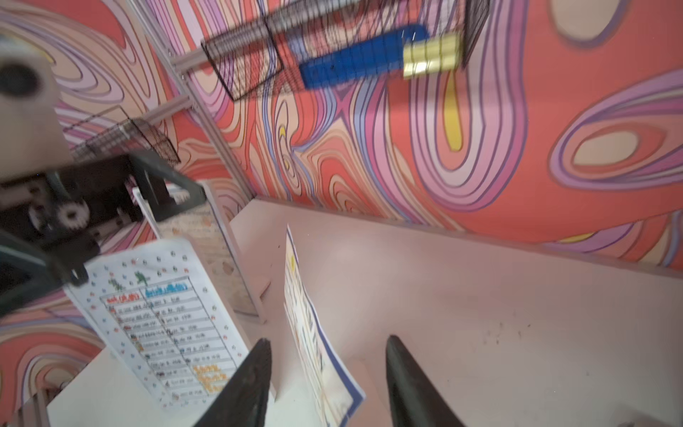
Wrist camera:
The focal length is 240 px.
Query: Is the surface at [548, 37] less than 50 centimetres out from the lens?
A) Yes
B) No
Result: A)
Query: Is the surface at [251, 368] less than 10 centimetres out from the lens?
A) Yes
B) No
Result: A)
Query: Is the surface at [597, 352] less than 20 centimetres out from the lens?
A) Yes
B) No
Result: B)
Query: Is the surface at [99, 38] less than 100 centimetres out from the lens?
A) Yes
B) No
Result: A)
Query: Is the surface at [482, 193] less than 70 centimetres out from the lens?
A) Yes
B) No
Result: A)
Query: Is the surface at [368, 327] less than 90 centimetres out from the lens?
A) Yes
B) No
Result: A)
